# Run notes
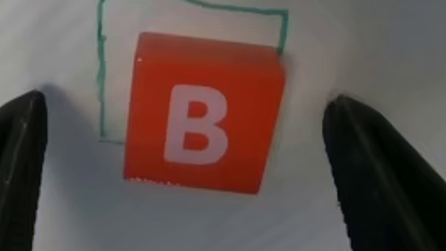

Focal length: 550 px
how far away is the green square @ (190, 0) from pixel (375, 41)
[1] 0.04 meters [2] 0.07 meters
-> [1] 0.04 meters
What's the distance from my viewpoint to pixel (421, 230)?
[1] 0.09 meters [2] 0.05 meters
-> [1] 0.09 meters
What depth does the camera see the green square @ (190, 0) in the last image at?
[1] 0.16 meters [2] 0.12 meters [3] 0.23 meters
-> [2] 0.12 meters
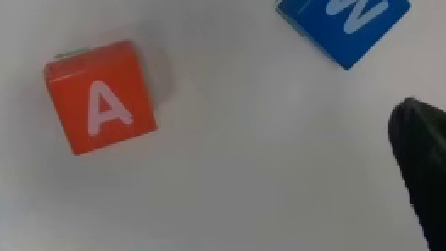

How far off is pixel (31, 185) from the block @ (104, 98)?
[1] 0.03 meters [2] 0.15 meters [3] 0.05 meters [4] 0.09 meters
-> [3] 0.05 meters
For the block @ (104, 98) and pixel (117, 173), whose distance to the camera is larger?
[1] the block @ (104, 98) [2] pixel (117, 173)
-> [2] pixel (117, 173)
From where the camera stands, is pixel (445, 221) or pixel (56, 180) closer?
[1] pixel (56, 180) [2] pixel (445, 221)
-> [2] pixel (445, 221)
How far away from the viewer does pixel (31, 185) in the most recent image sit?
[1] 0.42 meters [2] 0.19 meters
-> [2] 0.19 meters
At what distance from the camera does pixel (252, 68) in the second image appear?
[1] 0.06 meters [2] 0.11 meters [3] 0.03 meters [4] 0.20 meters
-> [4] 0.20 meters
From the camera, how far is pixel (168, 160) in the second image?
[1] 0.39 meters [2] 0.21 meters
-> [2] 0.21 meters
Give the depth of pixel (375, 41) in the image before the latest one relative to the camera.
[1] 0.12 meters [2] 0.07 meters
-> [1] 0.12 meters
